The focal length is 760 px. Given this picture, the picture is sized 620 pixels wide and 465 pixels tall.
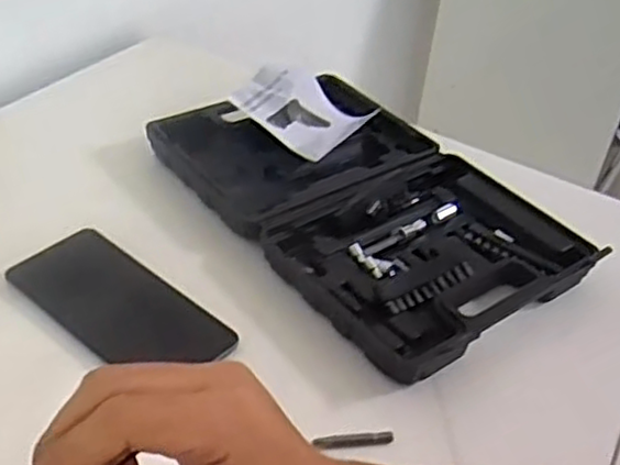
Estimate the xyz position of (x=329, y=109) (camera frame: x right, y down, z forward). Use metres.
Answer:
(0.018, -0.117, 0.724)

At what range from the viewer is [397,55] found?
5.051ft

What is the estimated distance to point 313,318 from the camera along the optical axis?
1.776 ft

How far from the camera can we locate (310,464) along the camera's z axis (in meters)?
0.320

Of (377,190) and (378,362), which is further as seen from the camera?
(377,190)

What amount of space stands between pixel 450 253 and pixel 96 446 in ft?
1.189

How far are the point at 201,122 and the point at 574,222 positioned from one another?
14.50 inches

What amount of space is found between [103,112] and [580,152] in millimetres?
1015

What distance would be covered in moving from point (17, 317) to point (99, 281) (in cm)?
6.0

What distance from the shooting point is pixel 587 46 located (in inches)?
52.40

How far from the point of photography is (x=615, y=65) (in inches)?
52.16

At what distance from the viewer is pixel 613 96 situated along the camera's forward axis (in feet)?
4.435

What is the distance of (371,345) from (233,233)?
0.161 m

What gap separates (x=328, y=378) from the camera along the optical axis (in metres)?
0.504

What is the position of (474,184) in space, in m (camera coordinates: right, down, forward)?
(0.141, -0.041, 0.647)

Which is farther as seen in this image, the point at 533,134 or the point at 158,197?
the point at 533,134

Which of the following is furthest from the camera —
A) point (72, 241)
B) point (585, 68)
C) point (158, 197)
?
point (585, 68)

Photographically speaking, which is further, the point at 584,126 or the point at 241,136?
the point at 584,126

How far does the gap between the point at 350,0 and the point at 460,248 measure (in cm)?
93.4

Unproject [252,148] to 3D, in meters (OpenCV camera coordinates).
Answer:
(-0.052, -0.076, 0.693)

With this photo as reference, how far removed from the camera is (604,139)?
139.1 centimetres

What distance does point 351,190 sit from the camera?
2.016 feet

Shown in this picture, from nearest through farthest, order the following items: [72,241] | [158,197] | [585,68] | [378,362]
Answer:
[378,362]
[72,241]
[158,197]
[585,68]
